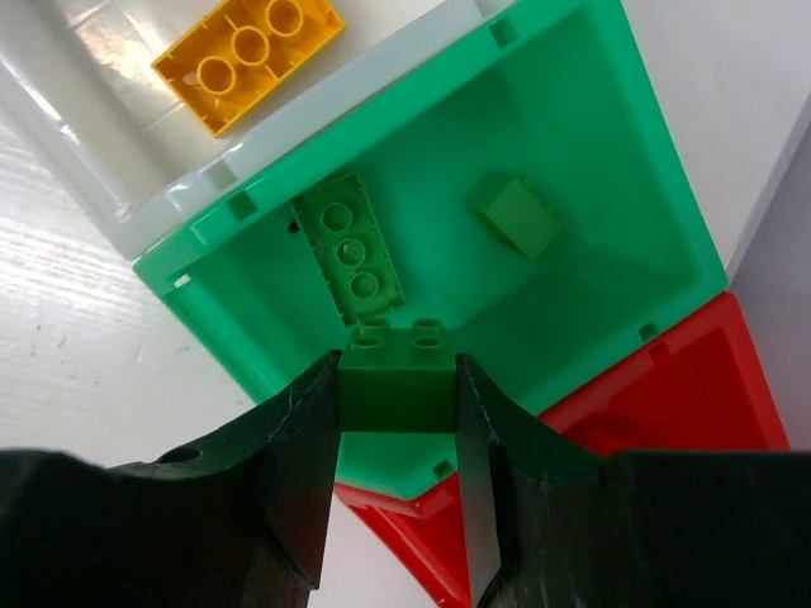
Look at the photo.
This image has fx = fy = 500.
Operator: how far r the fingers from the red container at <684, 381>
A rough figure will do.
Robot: Approximately 166 millimetres
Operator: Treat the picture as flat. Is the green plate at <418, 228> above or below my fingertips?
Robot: Above
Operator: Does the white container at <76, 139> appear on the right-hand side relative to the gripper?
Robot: No
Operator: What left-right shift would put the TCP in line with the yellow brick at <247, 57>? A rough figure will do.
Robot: 57 millimetres to the left
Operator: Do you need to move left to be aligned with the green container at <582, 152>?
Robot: No
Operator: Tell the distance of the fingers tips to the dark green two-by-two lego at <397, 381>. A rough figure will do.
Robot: Approximately 12 millimetres
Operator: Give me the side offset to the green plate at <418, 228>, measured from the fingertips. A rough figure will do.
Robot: 6 millimetres to the right
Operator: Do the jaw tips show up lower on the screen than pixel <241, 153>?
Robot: Yes
